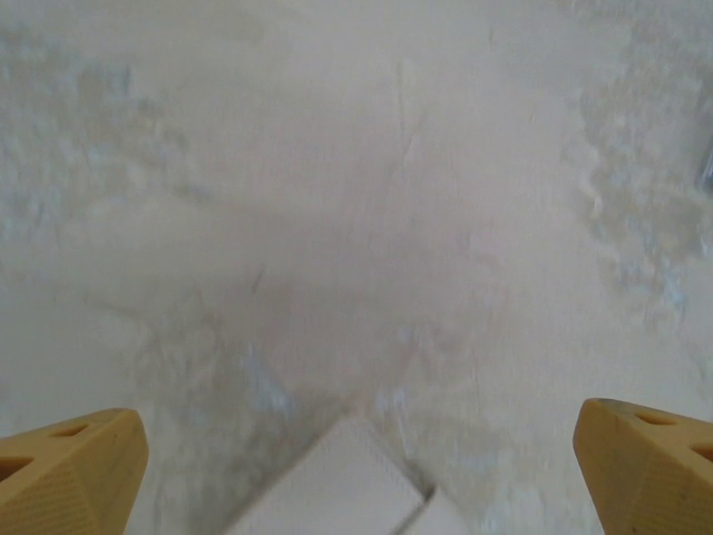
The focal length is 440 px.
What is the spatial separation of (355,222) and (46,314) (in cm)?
14.1

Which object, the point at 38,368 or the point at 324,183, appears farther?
the point at 324,183

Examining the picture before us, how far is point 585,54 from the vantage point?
29.7cm

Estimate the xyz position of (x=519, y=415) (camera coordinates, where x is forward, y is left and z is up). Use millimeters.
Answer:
(199, -77, -69)

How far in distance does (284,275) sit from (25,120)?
146 mm

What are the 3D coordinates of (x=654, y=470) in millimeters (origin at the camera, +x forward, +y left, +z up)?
(69, -48, -33)

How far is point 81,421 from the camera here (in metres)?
0.085

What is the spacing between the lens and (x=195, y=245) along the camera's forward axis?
7.86 inches

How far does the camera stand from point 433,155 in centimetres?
24.2

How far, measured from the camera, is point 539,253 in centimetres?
23.2

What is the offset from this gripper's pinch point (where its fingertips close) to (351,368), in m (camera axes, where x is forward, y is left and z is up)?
(0.099, 0.001, -0.012)

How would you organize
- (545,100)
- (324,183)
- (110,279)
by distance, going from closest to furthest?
(110,279) → (324,183) → (545,100)

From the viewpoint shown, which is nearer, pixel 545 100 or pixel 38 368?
pixel 38 368

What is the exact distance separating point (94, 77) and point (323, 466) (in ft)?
0.722

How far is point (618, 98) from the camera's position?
11.30 inches

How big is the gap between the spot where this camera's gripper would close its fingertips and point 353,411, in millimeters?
97

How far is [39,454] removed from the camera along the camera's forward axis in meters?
0.071

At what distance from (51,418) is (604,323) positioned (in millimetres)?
256

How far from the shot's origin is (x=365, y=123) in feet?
0.793

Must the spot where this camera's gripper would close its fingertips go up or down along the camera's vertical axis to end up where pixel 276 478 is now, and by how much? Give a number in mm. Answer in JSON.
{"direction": "down", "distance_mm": 51}

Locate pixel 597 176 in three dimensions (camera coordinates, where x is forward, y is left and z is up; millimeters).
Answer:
(260, -148, 53)

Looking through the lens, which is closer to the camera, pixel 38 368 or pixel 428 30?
pixel 38 368

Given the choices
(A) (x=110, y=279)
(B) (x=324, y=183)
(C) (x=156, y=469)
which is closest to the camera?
(C) (x=156, y=469)

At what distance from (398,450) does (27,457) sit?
14.3 centimetres

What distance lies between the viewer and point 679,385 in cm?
22.0

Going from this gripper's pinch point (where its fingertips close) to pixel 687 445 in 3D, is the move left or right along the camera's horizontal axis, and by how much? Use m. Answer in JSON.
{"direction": "right", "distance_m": 0.052}

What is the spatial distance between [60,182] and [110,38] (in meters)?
0.090
